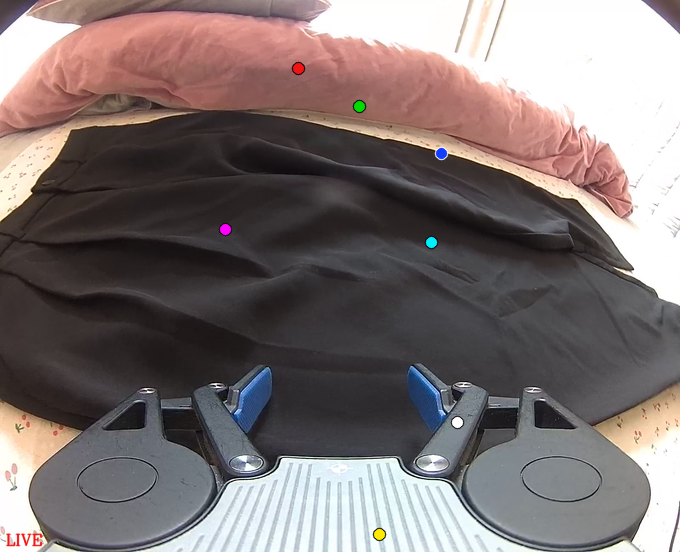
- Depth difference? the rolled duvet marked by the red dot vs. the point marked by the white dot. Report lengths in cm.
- ~31.4 centimetres
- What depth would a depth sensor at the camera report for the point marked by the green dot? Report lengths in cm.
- ~46.1 centimetres
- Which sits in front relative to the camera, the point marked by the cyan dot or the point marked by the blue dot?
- the point marked by the cyan dot
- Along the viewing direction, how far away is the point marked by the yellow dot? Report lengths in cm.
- ~4.0 centimetres
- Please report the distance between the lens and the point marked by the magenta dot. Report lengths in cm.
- ~22.6 centimetres
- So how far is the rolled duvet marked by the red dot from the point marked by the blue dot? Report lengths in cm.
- ~25.9 centimetres
